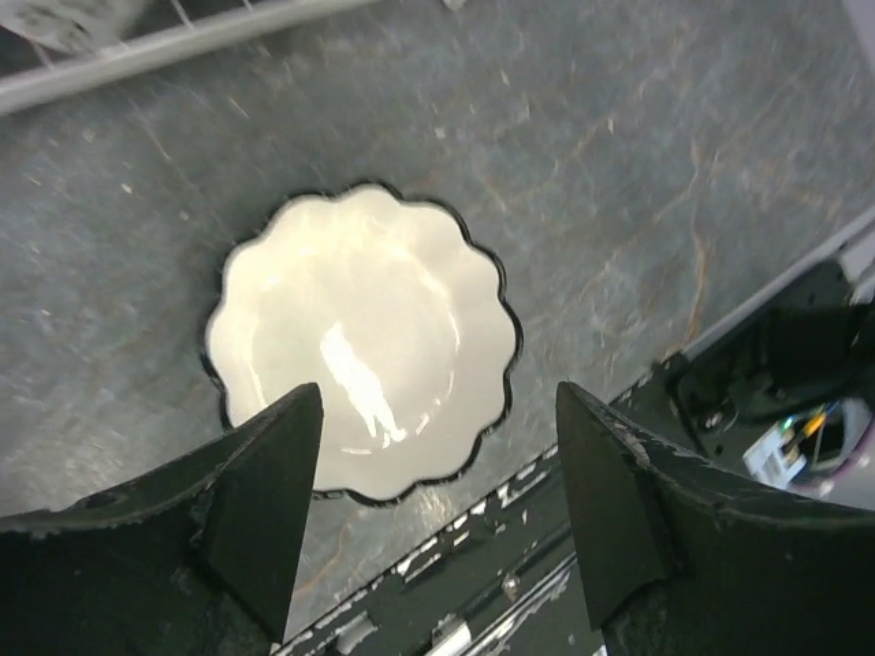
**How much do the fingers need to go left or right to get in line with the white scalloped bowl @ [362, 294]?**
39 millimetres to the left

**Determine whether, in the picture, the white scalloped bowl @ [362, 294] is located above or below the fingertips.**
above

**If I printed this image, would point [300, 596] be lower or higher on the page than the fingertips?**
lower

